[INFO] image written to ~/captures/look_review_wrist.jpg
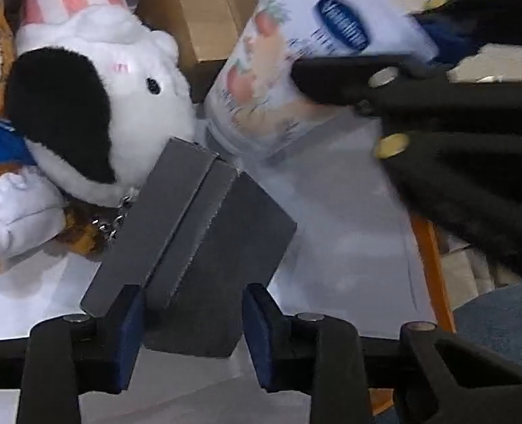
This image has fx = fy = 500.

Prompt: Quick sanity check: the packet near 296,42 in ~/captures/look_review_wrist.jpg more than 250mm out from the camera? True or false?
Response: false

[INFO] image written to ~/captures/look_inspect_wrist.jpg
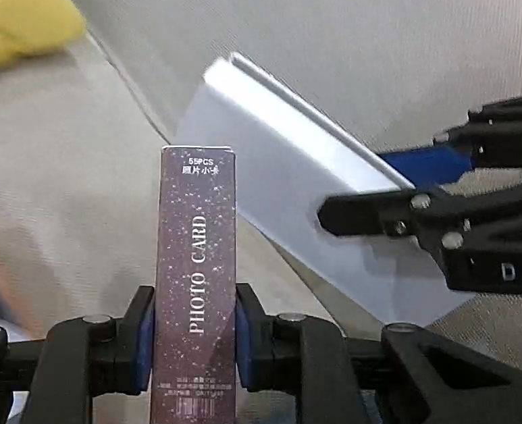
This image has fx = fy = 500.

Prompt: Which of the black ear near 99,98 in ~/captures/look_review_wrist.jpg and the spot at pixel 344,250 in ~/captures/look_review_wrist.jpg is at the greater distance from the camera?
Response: spot at pixel 344,250 in ~/captures/look_review_wrist.jpg

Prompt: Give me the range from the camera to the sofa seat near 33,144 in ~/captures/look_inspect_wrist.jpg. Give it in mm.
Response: 352

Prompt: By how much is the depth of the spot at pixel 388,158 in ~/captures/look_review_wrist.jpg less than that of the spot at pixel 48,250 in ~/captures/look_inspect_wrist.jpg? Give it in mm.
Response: 198

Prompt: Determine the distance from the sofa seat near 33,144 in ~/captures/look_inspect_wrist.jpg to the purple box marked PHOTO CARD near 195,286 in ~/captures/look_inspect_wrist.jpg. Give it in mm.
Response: 275

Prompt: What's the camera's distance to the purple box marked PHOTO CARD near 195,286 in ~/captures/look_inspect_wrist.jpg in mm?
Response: 135

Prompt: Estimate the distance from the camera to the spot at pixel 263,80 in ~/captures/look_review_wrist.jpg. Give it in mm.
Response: 164

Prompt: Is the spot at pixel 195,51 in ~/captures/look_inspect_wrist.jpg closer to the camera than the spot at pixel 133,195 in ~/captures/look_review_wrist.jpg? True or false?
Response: false

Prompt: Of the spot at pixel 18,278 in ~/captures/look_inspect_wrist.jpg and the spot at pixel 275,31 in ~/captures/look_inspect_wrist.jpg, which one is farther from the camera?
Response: spot at pixel 275,31 in ~/captures/look_inspect_wrist.jpg

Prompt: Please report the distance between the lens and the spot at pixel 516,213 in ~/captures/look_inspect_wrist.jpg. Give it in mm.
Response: 139

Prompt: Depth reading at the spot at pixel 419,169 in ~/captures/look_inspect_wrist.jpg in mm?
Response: 205

